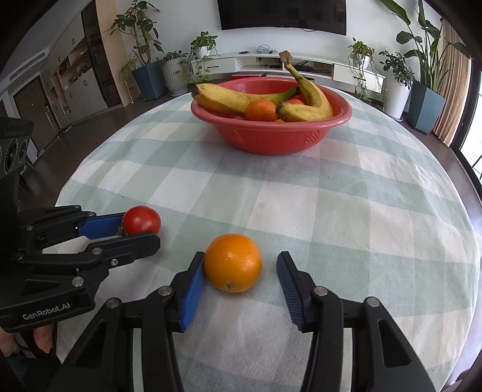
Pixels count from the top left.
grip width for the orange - 3.5 cm
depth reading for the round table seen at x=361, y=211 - 14.1 cm
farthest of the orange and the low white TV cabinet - The low white TV cabinet
